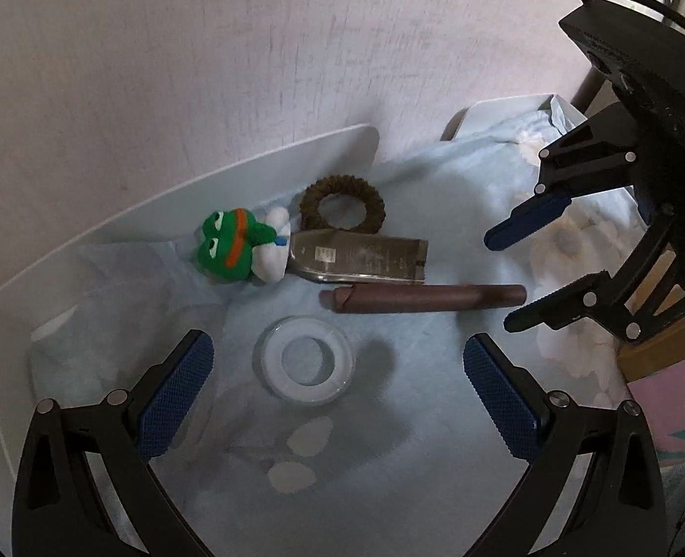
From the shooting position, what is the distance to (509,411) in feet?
0.24

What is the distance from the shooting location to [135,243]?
12.7 centimetres

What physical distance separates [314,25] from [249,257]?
110 mm

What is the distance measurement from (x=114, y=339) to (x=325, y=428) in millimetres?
110

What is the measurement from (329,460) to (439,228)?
14.9cm

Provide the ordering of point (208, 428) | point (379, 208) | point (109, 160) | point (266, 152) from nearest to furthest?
1. point (109, 160)
2. point (208, 428)
3. point (266, 152)
4. point (379, 208)

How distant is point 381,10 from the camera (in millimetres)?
98

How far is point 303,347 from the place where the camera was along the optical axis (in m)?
0.14

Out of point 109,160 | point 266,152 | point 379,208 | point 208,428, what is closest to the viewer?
point 109,160

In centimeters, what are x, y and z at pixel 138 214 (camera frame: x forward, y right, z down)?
(11.7, -9.7, -2.9)

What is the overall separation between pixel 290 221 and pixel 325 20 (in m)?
0.11

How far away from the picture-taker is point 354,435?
0.12 meters

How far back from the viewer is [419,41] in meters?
0.12

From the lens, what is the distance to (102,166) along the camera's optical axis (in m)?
0.09

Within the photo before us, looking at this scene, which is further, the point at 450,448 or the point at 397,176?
the point at 397,176

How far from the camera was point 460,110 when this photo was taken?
0.643ft

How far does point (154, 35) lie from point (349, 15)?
0.08 m

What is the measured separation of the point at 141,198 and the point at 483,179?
9.35 inches

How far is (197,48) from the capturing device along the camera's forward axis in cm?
7.6

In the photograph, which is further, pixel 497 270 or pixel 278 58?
pixel 497 270

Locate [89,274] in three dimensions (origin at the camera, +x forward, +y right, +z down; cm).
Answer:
(11.3, -12.8, 0.1)

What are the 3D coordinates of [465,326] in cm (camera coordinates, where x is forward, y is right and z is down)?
(15.7, 6.8, 2.8)

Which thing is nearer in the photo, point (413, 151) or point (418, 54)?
point (418, 54)
